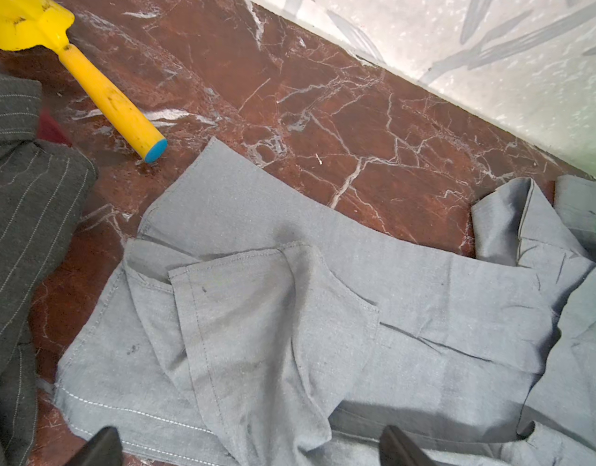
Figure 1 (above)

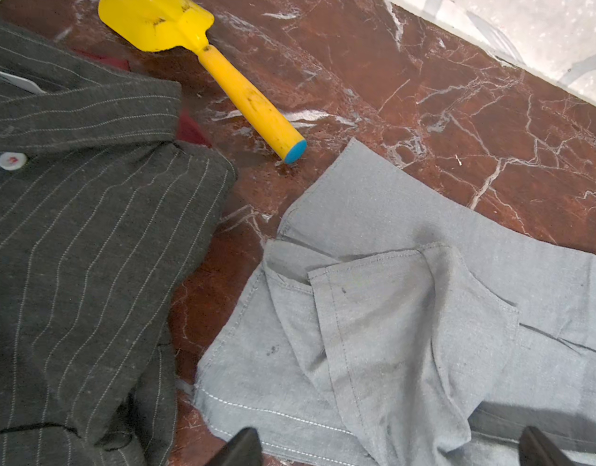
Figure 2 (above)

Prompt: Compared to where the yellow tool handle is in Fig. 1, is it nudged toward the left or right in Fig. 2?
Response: right

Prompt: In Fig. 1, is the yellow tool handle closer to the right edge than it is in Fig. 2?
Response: no

